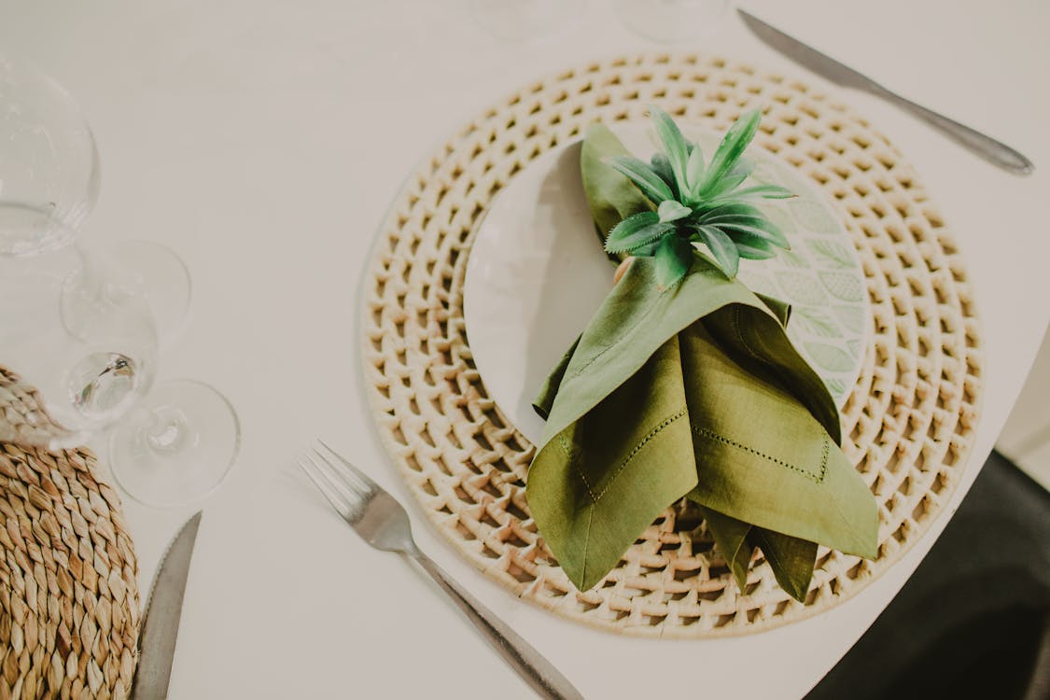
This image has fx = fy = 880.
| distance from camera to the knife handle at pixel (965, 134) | 59.3 centimetres |
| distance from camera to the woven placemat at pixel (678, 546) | 49.7 centimetres |
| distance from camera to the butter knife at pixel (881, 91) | 60.3 centimetres |
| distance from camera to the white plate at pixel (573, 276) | 54.1 centimetres |
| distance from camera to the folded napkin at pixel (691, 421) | 47.2 centimetres |
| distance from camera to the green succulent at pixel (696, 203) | 47.6 centimetres |
